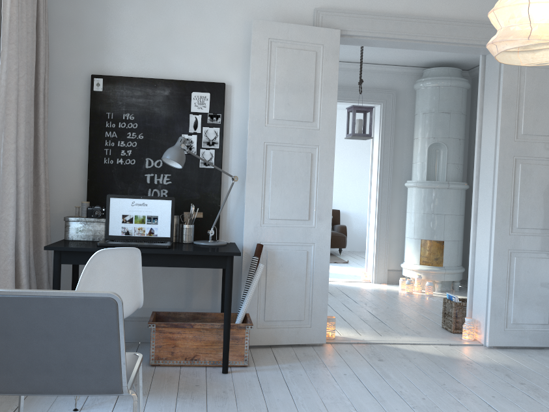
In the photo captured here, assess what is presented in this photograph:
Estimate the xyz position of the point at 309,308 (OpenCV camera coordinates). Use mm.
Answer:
(260, 755, 4278)

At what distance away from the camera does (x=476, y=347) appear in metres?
4.49

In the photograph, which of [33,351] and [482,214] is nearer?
[33,351]

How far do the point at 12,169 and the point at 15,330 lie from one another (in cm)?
175

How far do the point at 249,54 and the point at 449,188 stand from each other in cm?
367

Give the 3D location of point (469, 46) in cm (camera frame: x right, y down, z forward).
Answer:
(150, -123, 447)

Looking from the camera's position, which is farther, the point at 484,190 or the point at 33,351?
the point at 484,190

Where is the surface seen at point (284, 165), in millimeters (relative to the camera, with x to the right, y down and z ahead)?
(75, -294, 4180)

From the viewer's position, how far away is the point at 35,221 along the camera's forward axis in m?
3.80

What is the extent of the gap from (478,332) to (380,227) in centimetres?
296

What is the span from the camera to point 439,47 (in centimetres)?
454

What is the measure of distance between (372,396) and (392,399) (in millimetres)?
114

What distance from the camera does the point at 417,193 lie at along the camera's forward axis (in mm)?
7134

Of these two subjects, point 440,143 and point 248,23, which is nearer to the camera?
point 248,23

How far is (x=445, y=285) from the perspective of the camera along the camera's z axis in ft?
23.4

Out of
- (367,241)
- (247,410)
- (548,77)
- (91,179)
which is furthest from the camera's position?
(367,241)

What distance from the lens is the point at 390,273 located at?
7.57 metres

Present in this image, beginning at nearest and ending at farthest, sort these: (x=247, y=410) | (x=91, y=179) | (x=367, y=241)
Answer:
(x=247, y=410)
(x=91, y=179)
(x=367, y=241)

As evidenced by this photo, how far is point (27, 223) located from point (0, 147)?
1.84 ft

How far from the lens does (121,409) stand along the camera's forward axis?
293cm

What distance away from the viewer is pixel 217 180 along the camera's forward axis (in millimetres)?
4199

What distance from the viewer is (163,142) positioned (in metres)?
4.14

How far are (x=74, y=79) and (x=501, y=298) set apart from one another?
11.7ft
